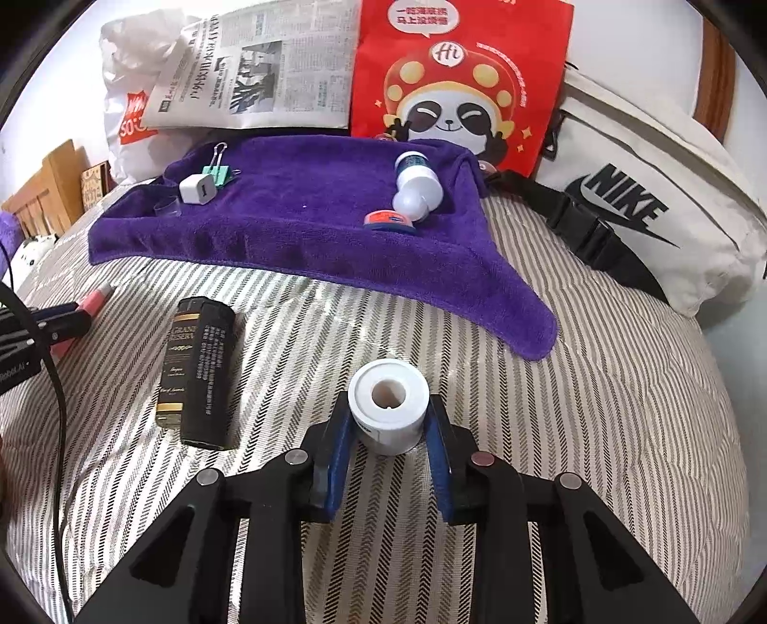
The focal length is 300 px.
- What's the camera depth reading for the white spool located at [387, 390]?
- About 10.9 cm.
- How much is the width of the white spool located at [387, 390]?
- About 2.6 cm.
